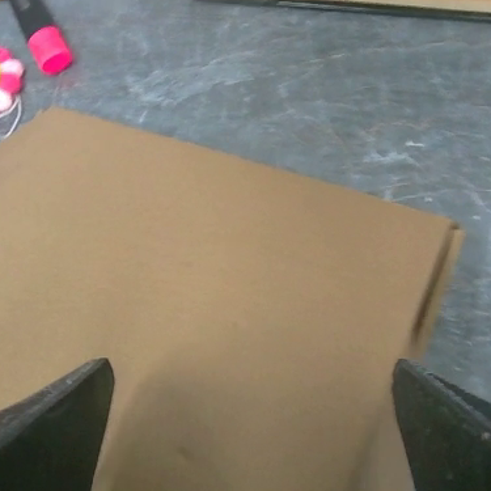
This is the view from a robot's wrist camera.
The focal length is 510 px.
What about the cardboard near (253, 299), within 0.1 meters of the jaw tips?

Yes.

